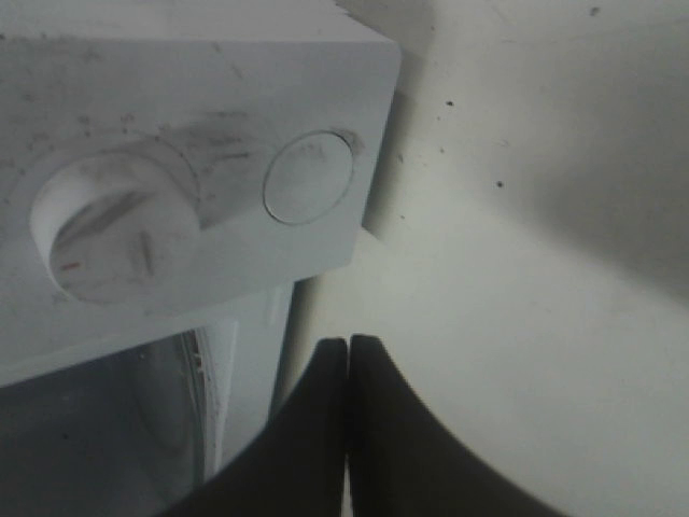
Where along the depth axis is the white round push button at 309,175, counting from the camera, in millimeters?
179 mm.
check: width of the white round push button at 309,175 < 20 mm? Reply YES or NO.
NO.
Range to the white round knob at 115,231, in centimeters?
13.0 cm.
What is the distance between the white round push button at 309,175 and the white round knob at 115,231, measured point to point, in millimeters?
68 mm.
